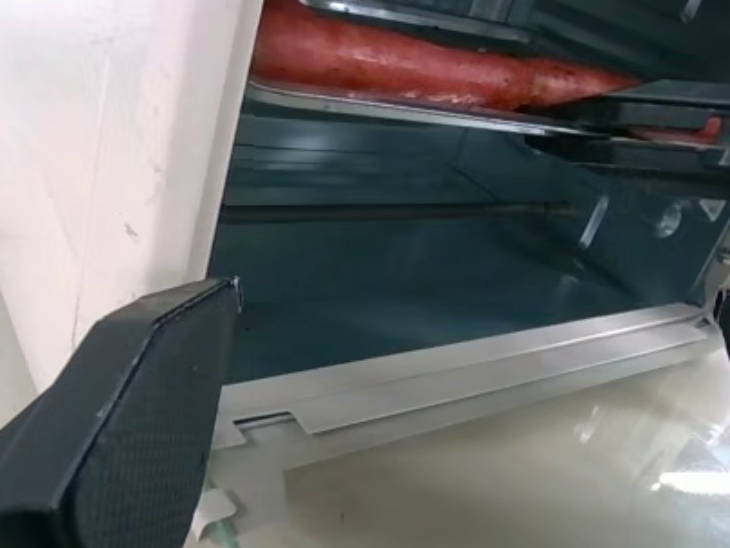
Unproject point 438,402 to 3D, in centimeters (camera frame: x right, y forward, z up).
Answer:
(2.0, 18.7, -3.4)

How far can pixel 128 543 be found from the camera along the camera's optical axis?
6.9 cm

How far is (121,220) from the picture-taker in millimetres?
130

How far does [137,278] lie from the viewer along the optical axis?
12.6cm

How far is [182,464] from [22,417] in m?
0.02

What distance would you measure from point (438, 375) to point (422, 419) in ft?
0.06

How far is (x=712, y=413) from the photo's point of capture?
308 mm

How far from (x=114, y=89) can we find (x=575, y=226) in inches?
10.91

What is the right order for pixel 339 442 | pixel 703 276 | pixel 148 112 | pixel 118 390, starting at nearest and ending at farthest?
pixel 118 390, pixel 148 112, pixel 339 442, pixel 703 276

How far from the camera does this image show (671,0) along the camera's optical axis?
0.933ft

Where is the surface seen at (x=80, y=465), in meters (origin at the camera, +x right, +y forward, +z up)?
(-0.024, 0.061, -0.016)

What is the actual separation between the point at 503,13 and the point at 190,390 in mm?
283

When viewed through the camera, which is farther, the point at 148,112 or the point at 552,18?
the point at 552,18

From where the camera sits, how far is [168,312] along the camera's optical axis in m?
0.08

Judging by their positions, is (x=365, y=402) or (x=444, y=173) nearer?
(x=365, y=402)

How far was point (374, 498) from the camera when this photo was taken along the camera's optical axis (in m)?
0.22

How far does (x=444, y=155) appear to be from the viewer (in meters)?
0.35

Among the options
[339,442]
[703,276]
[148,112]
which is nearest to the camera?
[148,112]

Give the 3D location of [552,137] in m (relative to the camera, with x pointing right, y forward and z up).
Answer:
(0.061, 0.226, 0.044)

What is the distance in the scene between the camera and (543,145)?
0.24m

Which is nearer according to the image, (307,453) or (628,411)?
(307,453)

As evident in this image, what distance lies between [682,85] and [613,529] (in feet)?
0.48

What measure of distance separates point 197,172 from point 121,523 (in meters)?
0.07
